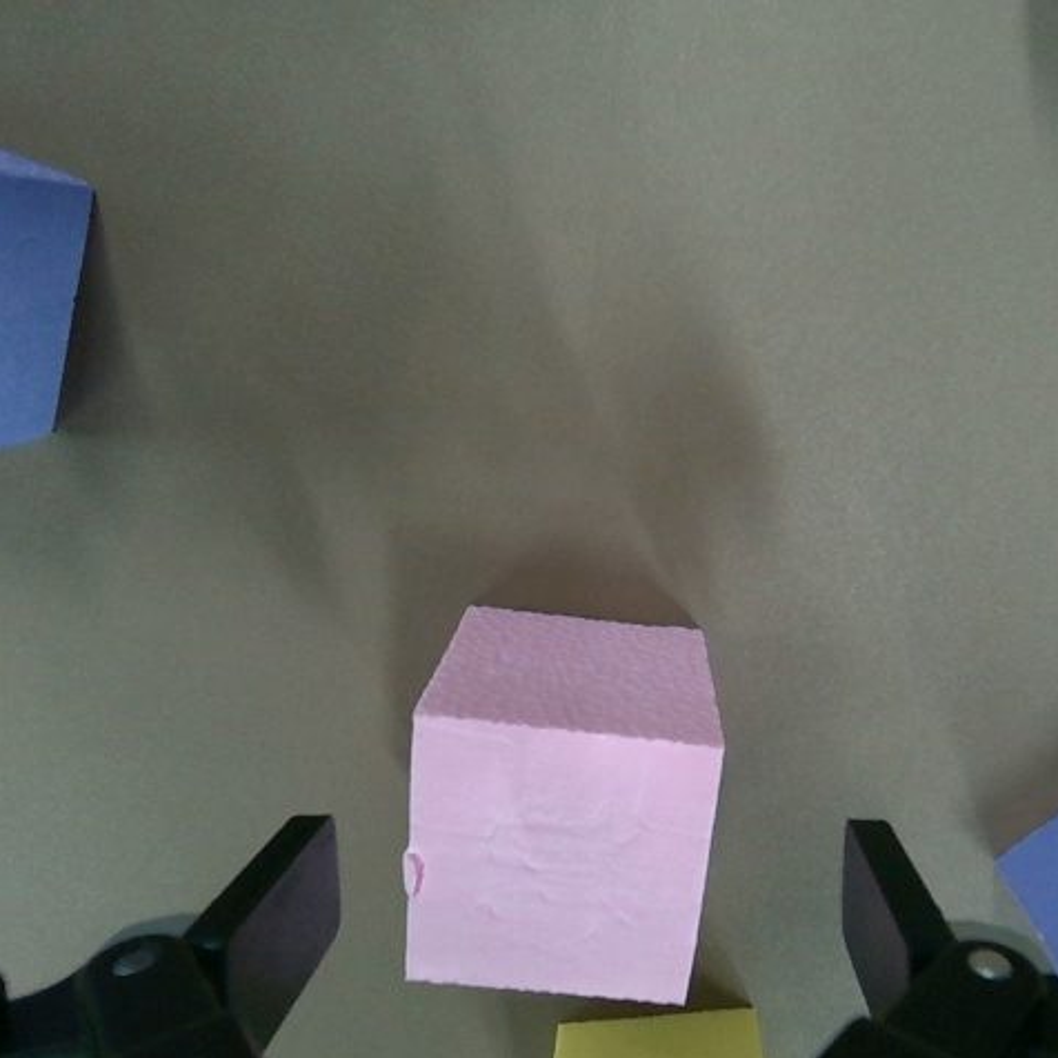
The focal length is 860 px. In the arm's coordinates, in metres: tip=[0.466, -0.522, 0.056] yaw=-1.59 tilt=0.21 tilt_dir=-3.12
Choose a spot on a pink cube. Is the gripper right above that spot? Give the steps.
Pink cube: pixel (565, 812)
Going straight down, the gripper lands at: (591, 864)
Error right in the picture ~ -0.004 m
Error up in the picture ~ 0.012 m
Picture right, in the arm's axes = (cos(yaw), sin(yaw)) = (cos(-1.59), sin(-1.59)) = (-0.019, -1.000)
Picture up, in the arm's axes = (-sin(yaw), cos(yaw)) = (1.000, -0.019)
Move = error right * picture right + error up * picture up = -0.004 * (-0.019, -1.000) + 0.012 * (1.000, -0.019) = (0.012, 0.004) m
New position = tip + move = (0.466, -0.522) + (0.012, 0.004) = (0.478, -0.518) m
Distance to move = sqrt(0.012**2 + 0.004**2) = 0.013 m
Lined up (within 0.02 m)? 0.013 < 0.02, so yes
